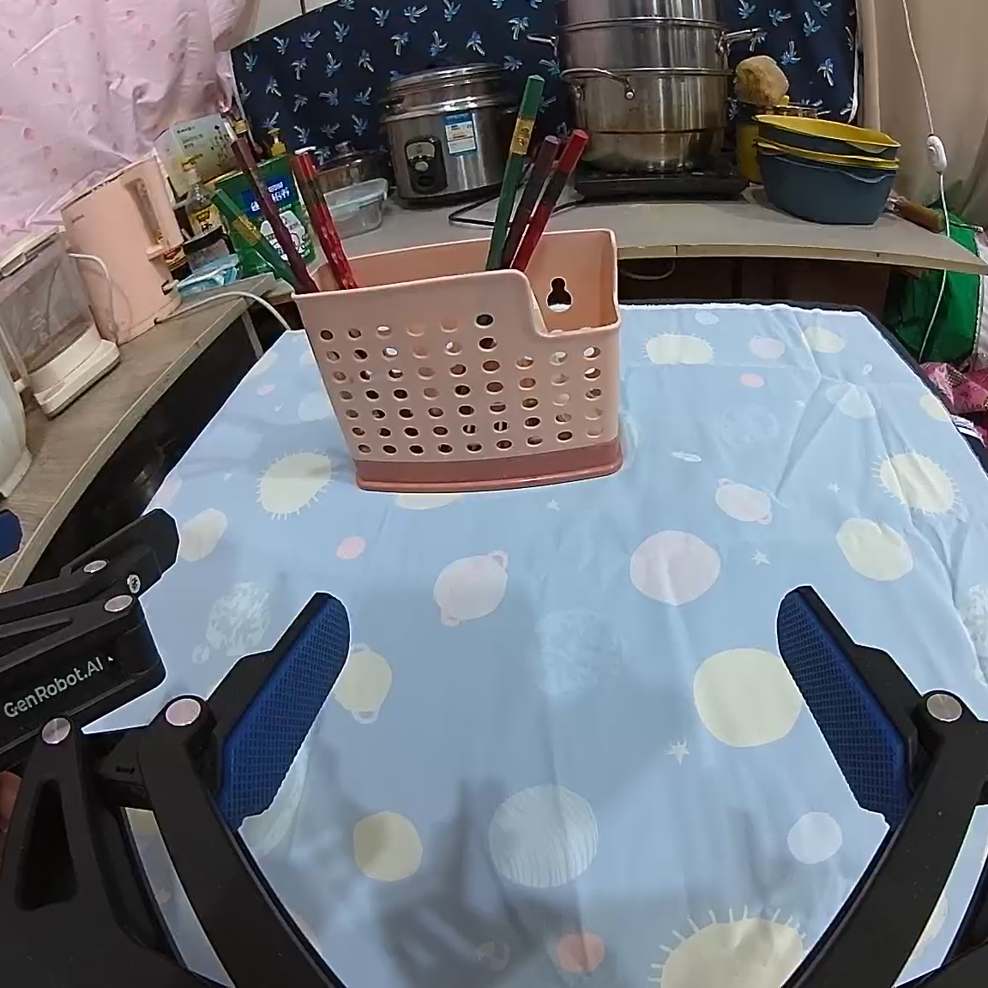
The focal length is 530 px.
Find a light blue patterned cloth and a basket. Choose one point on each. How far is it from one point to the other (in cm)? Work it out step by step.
Light blue patterned cloth: pixel (563, 765), depth ≈ 20.4 cm
Basket: pixel (464, 378), depth ≈ 29.5 cm
Gap across the image ≈ 18.7 cm
Depth gap = 29.5 - 20.4 = 9.1 cm
Straight-line distance = √(gap across the image² + depth gap²) = √(18.7² + 9.1²) = 20.8 cm
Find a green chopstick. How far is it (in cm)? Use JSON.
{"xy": [530, 103], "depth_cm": 20.1}
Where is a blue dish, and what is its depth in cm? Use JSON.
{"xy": [816, 192], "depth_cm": 64.0}
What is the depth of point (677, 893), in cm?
15.4
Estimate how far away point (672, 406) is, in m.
0.394
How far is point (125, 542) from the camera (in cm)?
10.9
